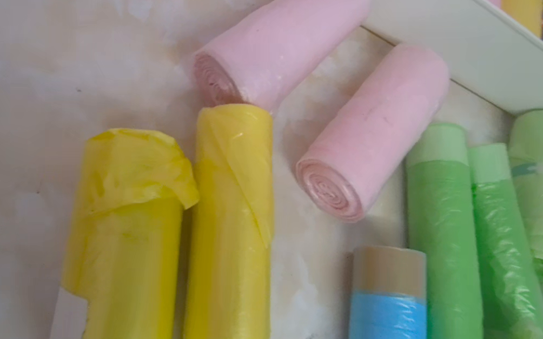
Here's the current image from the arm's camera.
shallower of pixel (464, 204) and pixel (236, 60) - Pixel (236, 60).
pixel (98, 336) distance to camera - 14 cm.
pixel (57, 162) depth from viewpoint - 19 cm.
depth to pixel (280, 313) - 22 cm.
viewer distance to pixel (293, 292) - 22 cm.
distance from camera to pixel (460, 220) - 25 cm.
spatial distance pixel (280, 313) to pixel (236, 60) - 14 cm.
